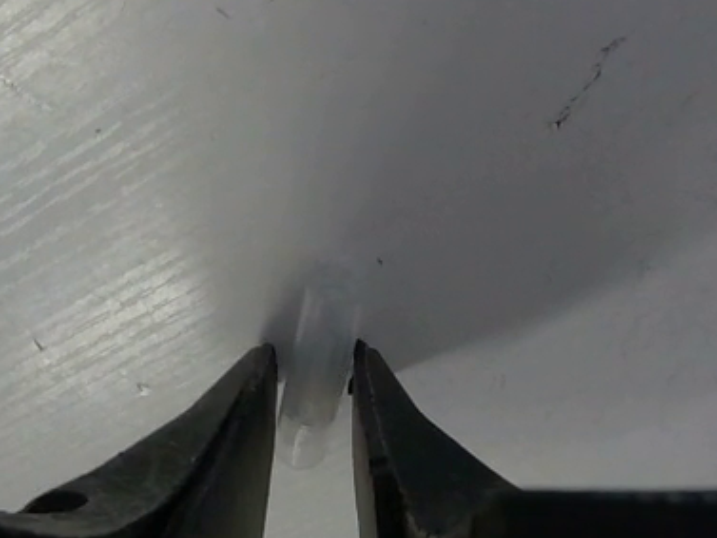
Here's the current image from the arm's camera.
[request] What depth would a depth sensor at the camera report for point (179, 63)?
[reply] 12.1 centimetres.
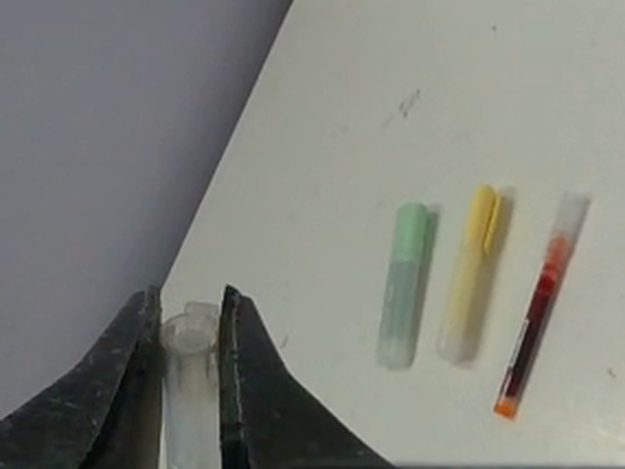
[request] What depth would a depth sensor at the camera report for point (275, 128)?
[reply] 83.6 centimetres.
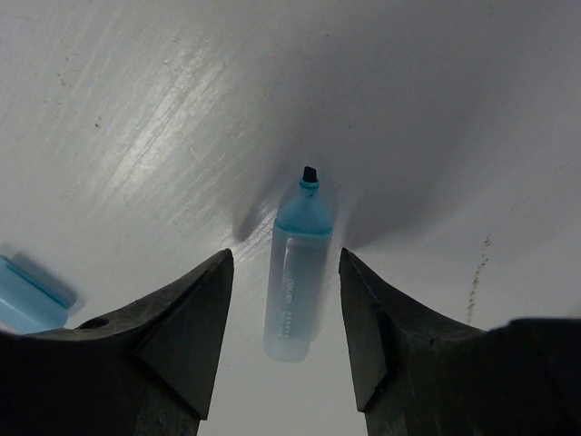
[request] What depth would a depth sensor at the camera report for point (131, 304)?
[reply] 9.2 centimetres.
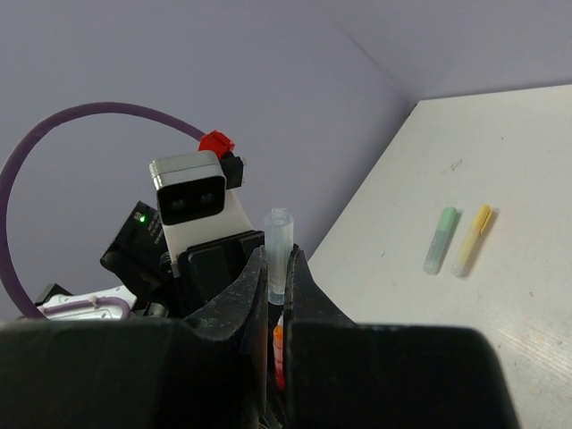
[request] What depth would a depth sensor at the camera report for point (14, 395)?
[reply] 3.0 centimetres.
